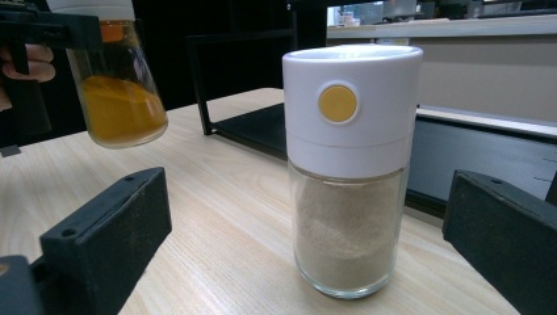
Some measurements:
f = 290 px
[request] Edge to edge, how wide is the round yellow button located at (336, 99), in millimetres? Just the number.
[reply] 16
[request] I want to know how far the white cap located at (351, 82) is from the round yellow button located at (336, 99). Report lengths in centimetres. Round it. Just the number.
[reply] 1
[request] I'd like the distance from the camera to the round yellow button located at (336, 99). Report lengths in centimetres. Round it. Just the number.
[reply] 12
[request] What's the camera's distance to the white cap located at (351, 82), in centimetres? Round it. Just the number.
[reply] 12
